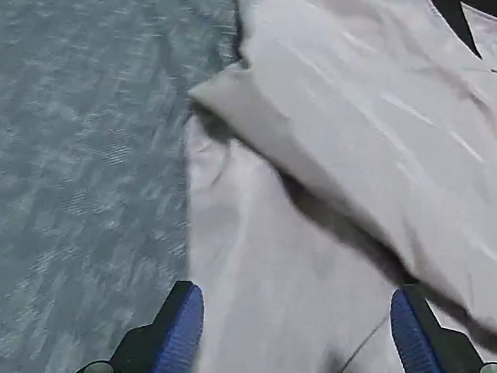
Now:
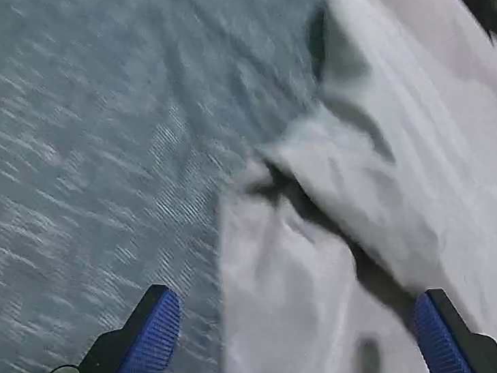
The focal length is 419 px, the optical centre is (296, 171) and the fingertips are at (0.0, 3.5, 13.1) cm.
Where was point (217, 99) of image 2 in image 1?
[198, 70]
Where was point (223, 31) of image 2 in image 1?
[207, 17]
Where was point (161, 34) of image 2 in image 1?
[155, 23]
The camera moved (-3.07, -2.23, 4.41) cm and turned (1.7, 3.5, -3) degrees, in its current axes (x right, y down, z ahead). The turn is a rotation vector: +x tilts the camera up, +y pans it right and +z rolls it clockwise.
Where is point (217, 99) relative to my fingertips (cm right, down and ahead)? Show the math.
Same point in image 1: (198, 70)
Lens distortion: too large to triangulate
Estimated depth ~ 18.9 cm
Right of the camera = (x - centre x) * depth / focal length = (217 - 296) * 18.9 / 419 = -3.6 cm
Down from the camera = (y - centre y) * depth / focal length = (99 - 171) * 18.9 / 419 = -3.2 cm
From the fingertips = (right, down, depth) - fingertips = (-3.6, -3.2, 18.9) - (0.0, 3.5, 13.1) = (-3.6, -6.7, 5.8) cm
Between the fingers? no
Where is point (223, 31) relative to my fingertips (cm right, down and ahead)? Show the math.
Same point in image 1: (207, 17)
Lens distortion: too large to triangulate
Estimated depth ~ 22.2 cm
Right of the camera ~ -4.1 cm
Down from the camera ~ -7.8 cm
From the fingertips = (right, down, depth) - fingertips = (-4.1, -7.8, 22.2) - (0.0, 3.5, 13.1) = (-4.1, -11.3, 9.1) cm
Between the fingers? no
